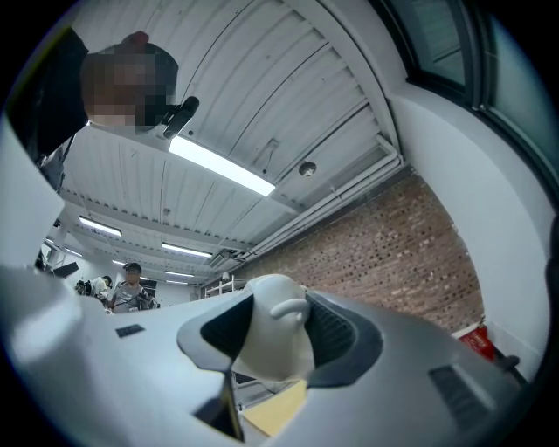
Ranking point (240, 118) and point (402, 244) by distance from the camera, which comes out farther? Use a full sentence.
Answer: From the camera's viewpoint, the farther of point (240, 118) and point (402, 244) is point (402, 244).
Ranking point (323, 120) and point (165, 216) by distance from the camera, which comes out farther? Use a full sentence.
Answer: From the camera's viewpoint, the farther of point (323, 120) and point (165, 216) is point (165, 216).
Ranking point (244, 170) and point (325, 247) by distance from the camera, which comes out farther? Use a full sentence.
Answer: From the camera's viewpoint, the farther of point (244, 170) and point (325, 247) is point (325, 247).
